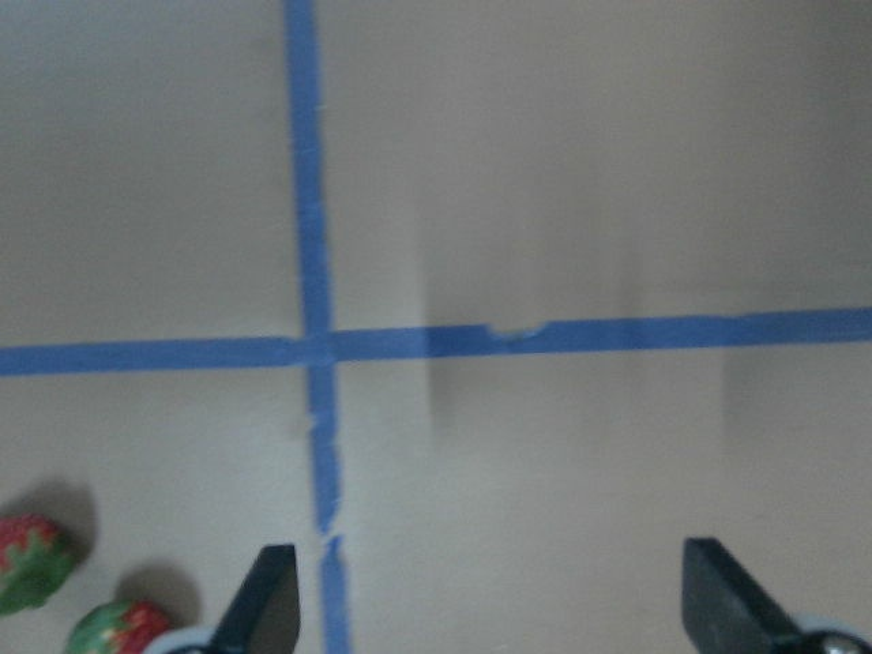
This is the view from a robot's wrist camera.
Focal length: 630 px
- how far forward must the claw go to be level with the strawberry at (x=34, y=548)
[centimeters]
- 4.1 cm
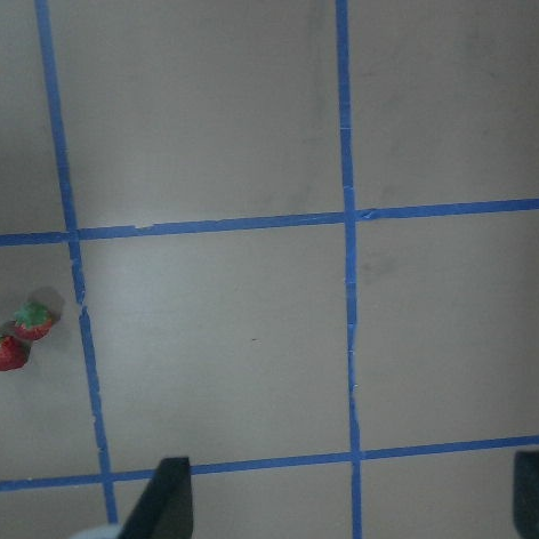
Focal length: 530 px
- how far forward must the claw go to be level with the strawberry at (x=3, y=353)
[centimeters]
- 28.9 cm
